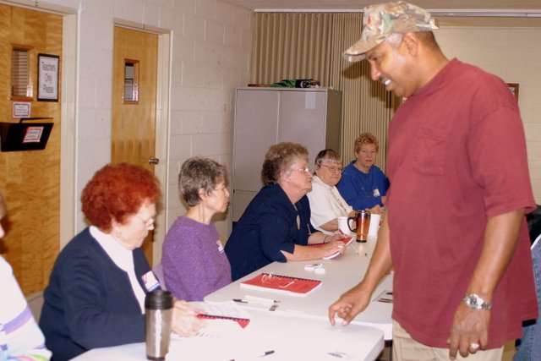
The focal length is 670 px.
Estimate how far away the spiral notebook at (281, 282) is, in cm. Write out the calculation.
Edges: (245, 280), (315, 289)
Physical span ≈ 29.5 cm
Apparent span = √((315 - 245)² + (289 - 280)²) = 71 px
Depth = focal length × physical span / apparent span = 670 × 29.5 / 71 = 278.4 cm
